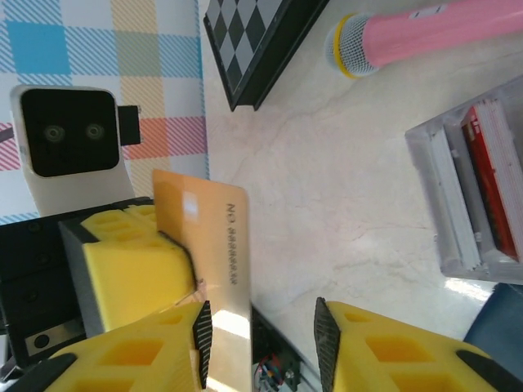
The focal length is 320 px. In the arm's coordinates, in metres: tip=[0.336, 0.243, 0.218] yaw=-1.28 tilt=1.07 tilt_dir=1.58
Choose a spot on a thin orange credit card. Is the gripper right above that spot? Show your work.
Thin orange credit card: at (206, 237)
Spot straight below the gripper: (509, 233)
Error right in the picture ~ -0.020 m
Error up in the picture ~ 0.020 m
Picture right, in the arm's axes = (cos(yaw), sin(yaw)) = (cos(-1.28), sin(-1.28)) = (0.287, -0.958)
Picture up, in the arm's axes = (-sin(yaw), cos(yaw)) = (0.958, 0.287)
Move = error right * picture right + error up * picture up = -0.020 * (0.287, -0.958) + 0.020 * (0.958, 0.287) = (0.013, 0.025) m
Target = tip + move = (0.336, 0.243) + (0.013, 0.025) = (0.349, 0.268) m
Distance to move = sqrt(0.013**2 + 0.025**2) = 0.028 m
Lined up (within 0.02 m)? 0.028 >= 0.02, so no
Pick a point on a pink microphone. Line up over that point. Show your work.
Pink microphone: at (425, 28)
Spot straight below the gripper: (509, 233)
Error right in the picture ~ -0.077 m
Error up in the picture ~ 0.119 m
Picture right, in the arm's axes = (cos(yaw), sin(yaw)) = (cos(-1.28), sin(-1.28)) = (0.287, -0.958)
Picture up, in the arm's axes = (-sin(yaw), cos(yaw)) = (0.958, 0.287)
Move = error right * picture right + error up * picture up = -0.077 * (0.287, -0.958) + 0.119 * (0.958, 0.287) = (0.092, 0.108) m
Target = tip + move = (0.336, 0.243) + (0.092, 0.108) = (0.428, 0.351) m
Distance to move = sqrt(0.092**2 + 0.108**2) = 0.142 m
Lined up to begin with (within 0.02 m)? 0.142 >= 0.02, so no
